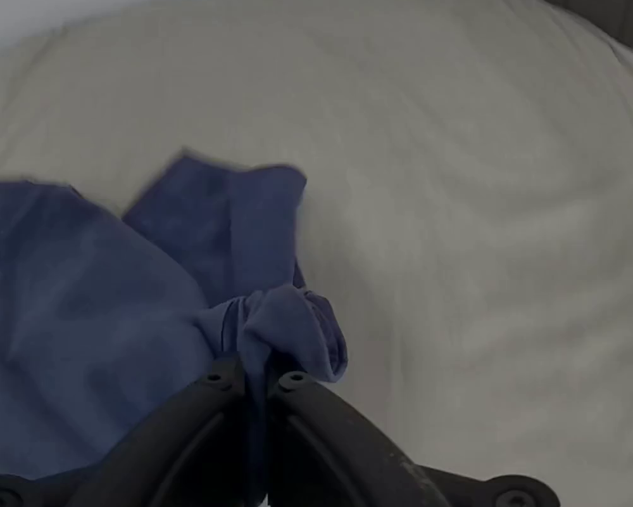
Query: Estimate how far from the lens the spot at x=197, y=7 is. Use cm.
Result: Approximately 55.9 centimetres
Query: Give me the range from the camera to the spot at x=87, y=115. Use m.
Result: Approximately 0.340 metres
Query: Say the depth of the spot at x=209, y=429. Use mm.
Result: Approximately 74 millimetres
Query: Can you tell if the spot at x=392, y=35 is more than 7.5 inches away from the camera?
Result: Yep
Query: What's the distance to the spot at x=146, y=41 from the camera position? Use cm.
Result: Approximately 46.4 centimetres
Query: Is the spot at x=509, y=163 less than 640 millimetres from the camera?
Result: Yep
